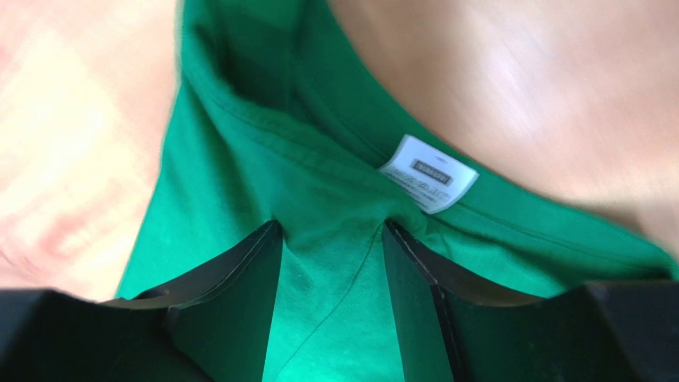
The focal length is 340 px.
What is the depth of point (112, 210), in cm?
18.3
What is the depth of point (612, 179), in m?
0.12
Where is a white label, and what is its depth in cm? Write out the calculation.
Location: (435, 178)
Opposite edges: (396, 150), (459, 198)
Size in pixels = √((459 − 396)² + (198 − 150)²) = 79 px
Real size ≈ 3.2 cm
Distance = focal length × real size / size in pixels = 340 × 3.2 / 79 = 13.8 cm
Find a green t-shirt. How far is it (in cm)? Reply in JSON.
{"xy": [288, 129], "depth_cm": 12.8}
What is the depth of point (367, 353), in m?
0.19
